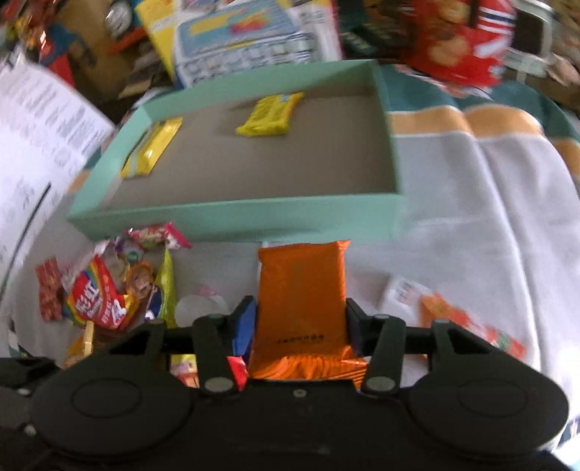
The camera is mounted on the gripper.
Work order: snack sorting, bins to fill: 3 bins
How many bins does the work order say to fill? The work order says to fill 3 bins.
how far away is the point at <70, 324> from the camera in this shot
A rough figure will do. Somewhere near 244 millimetres.
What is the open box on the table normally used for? Holding or storing small items
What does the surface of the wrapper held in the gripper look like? It is shiny and plain orange, with crinkled edges.
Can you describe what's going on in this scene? A black gripper is holding a shiny orange packet above a table covered with a light cloth. Behind it is an open mint-green box with two yellow-wrapped items inside, and colourful wrapped snacks lie to the left. Printed papers and a red container can be seen around the edges.
